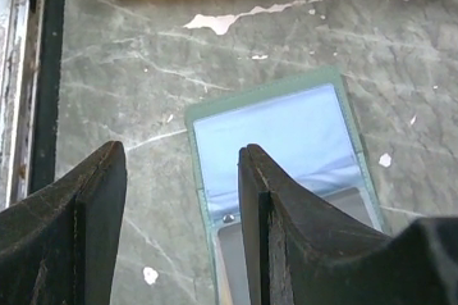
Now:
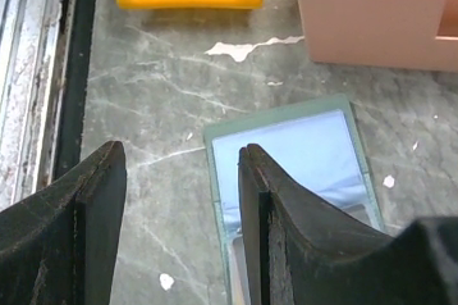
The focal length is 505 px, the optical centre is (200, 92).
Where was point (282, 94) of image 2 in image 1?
[267, 68]
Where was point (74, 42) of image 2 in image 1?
[47, 21]
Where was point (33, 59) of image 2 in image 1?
[4, 41]
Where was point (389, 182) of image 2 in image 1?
[385, 161]
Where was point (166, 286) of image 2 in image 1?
[151, 280]
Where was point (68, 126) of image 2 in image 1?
[42, 112]
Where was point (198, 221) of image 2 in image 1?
[182, 209]
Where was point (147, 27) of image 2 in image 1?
[122, 1]
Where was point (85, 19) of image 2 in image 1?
out of view
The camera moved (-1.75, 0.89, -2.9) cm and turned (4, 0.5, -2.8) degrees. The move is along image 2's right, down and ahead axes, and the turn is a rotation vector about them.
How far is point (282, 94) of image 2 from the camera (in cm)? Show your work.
In image 1: (267, 68)
Lens distortion: small
Corrected for the turn = (267, 68) rotated by (-4, -0.5, 2.8) degrees = (263, 106)
Parallax in x = 263 - 282 = -19 px
Pixels from centre = 263 - 200 = 63 px
Depth = (focal length * move right - pixels from centre * move ahead) / parallax = (505 * (-1.75) - 63 * (-2.9)) / (-19) = (-883.75 - (-182.7)) / (-19) = -701.05 / (-19) = 36.9 cm
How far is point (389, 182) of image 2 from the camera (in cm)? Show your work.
In image 1: (385, 161)
Lens distortion: small
Corrected for the turn = (385, 161) rotated by (-4, -0.5, 2.8) degrees = (378, 206)
Parallax in y = 206 - 182 = 24 px
Pixels from centre = 206 - 92 = 114 px
Depth = (focal length * move down - pixels from centre * move ahead) / parallax = (505 * 0.89 - 114 * (-2.9)) / 24 = (449.45 - (-330.6)) / 24 = 780.05 / 24 = 32.5 cm
